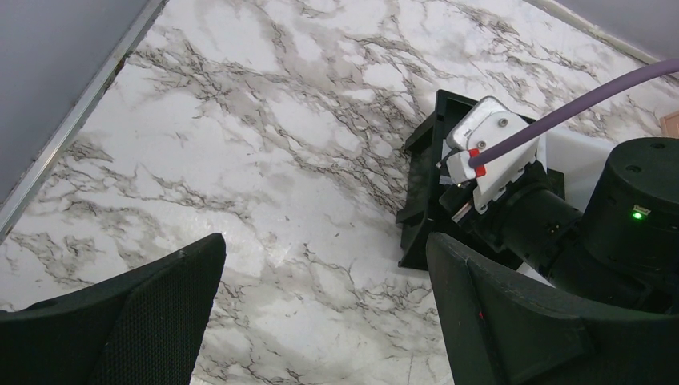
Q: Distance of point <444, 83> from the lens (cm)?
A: about 46 cm
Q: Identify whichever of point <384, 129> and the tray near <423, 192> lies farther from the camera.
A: point <384, 129>
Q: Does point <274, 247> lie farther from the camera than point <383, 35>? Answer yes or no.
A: no
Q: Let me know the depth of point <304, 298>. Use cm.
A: about 35 cm
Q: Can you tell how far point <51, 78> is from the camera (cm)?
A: about 33 cm
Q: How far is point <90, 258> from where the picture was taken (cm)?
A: about 31 cm
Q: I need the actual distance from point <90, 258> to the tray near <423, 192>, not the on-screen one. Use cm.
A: about 31 cm
